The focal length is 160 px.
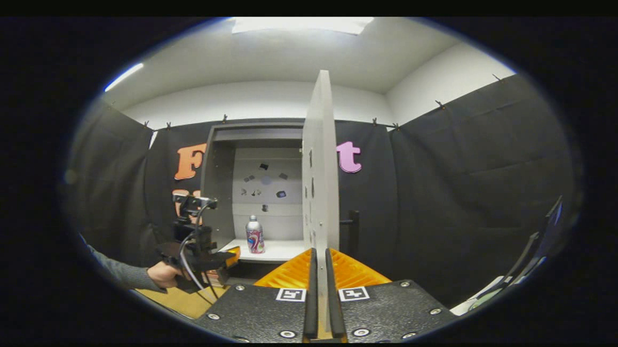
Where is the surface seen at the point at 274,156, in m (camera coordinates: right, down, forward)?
(-0.184, -0.102, 0.841)

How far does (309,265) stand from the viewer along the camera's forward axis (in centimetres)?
10.1

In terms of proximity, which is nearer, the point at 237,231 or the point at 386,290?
the point at 386,290

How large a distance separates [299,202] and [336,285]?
0.758 m

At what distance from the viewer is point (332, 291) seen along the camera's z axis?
0.217 feet

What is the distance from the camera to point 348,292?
55 millimetres

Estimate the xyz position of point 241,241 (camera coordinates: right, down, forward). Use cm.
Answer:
(-34.7, 37.5, 68.9)

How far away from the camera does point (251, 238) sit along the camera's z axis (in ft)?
1.918

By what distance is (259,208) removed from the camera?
77.6 cm

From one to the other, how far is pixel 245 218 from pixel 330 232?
0.716 m

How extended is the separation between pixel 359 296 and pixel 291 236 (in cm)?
79.8

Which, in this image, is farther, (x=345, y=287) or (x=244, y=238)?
(x=244, y=238)

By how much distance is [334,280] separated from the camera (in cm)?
7.9

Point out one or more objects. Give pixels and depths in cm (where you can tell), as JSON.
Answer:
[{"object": "door", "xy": [321, 175]}, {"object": "black handle", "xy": [353, 228]}, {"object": "bottle", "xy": [255, 236], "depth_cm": 59.0}]

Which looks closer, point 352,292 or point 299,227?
point 352,292

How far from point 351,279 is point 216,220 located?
0.635 m

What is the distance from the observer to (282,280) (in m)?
0.079

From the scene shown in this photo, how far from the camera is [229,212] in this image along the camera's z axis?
70.3 centimetres
